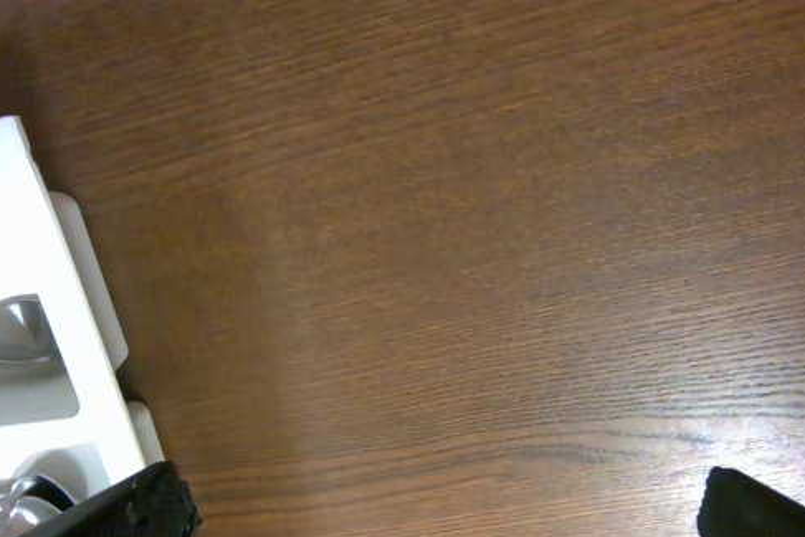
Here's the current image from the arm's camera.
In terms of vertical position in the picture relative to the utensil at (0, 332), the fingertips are further down.
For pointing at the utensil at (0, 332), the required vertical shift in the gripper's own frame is down.
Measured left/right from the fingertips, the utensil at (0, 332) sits 217 millimetres to the left.
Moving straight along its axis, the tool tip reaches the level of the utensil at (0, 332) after 156 millimetres.
